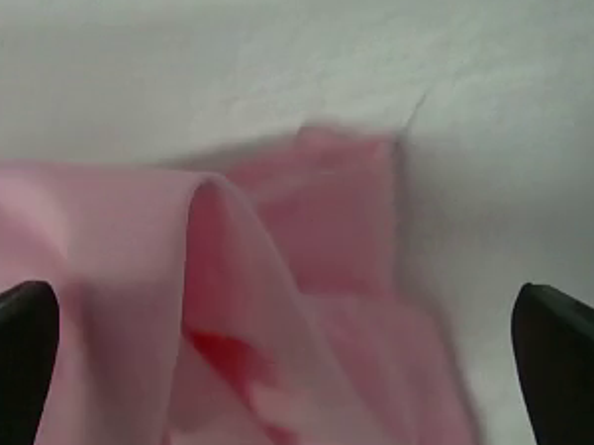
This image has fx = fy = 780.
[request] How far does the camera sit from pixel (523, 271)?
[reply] Approximately 228 mm.
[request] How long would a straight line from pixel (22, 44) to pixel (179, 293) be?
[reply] Approximately 161 mm.
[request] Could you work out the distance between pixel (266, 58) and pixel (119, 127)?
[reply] Approximately 59 mm.
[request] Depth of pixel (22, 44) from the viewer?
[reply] Approximately 272 mm.
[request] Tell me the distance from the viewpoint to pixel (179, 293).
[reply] Approximately 152 mm.
